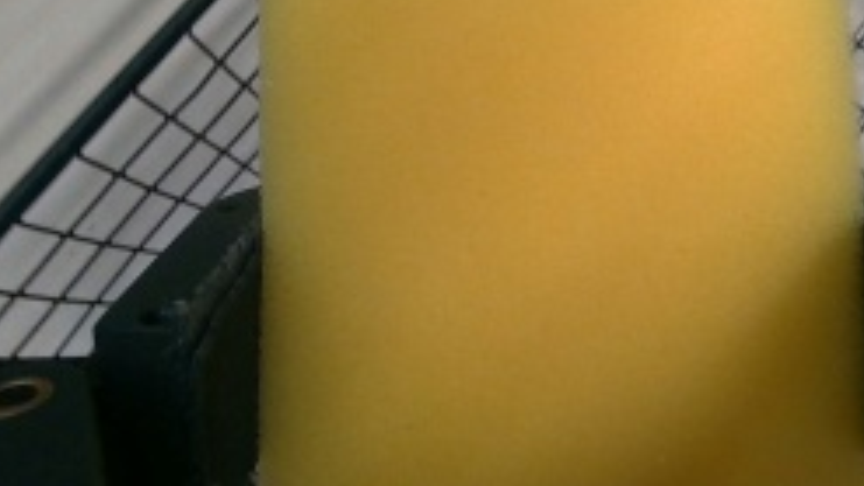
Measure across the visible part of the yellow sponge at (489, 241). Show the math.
Actual span ≈ 6.3 cm
Edges: (267, 241), (858, 241)
Apparent span = 858 − 267 = 591 px
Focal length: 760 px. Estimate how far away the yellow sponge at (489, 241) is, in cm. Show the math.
Distance = focal length × actual span / apparent span = 760 × 6.3 / 591 = 8.1 cm
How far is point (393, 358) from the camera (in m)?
0.078
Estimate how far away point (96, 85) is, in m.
0.195
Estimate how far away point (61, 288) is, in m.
0.185
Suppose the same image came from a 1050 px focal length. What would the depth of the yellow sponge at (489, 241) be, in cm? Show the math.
Distance = focal length × actual span / apparent span = 1050 × 6.3 / 591 = 11.2 cm
